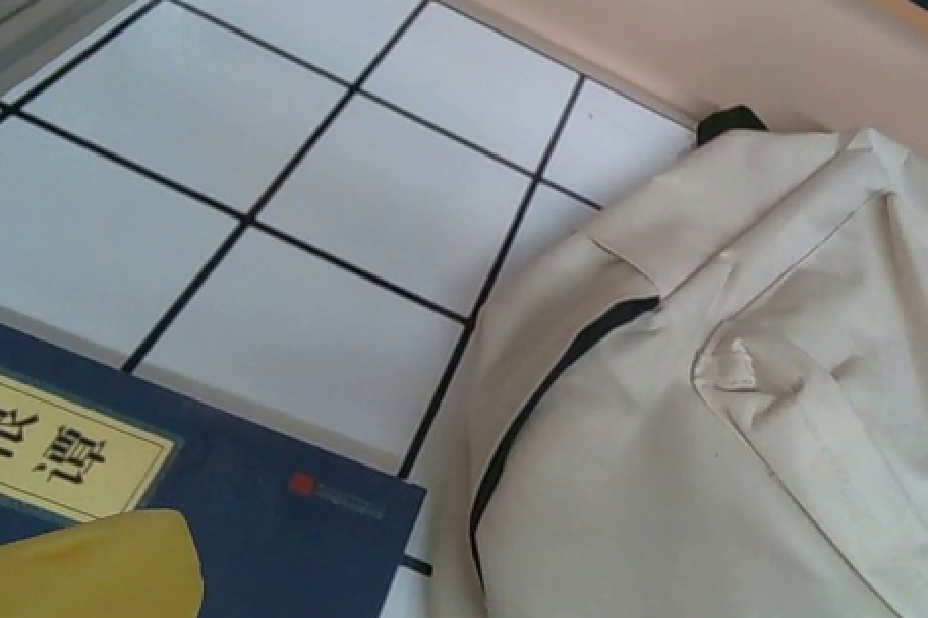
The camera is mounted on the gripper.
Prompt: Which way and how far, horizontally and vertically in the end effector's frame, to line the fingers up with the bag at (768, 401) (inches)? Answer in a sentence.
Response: In the gripper's frame, pointing the fingers straight at the bag at (768, 401) calls for a shift of 2.9 in right and 5.0 in down.

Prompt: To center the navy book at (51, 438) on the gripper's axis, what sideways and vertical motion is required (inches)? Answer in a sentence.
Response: Aligning the claw with the navy book at (51, 438) in gripper coordinates takes 6.2 in left and 3.1 in down.

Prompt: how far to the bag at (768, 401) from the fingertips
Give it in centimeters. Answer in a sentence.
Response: The bag at (768, 401) lies roughly 25.0 cm from the fingertips.

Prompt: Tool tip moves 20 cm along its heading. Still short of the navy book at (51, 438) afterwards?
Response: Nope

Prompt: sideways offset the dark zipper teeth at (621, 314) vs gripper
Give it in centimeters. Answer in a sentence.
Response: The left/right gap between the gripper fingers and the dark zipper teeth at (621, 314) measures 1.4 cm right.

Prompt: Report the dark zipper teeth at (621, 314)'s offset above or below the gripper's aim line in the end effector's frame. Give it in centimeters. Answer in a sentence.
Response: In gripper coordinates, the vertical correction needed to align with the dark zipper teeth at (621, 314) is 9.0 cm down.

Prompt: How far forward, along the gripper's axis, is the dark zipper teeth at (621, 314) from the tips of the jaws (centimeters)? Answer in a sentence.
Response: The remaining forward travel before the fingers are even with the dark zipper teeth at (621, 314) is 20.9 cm.

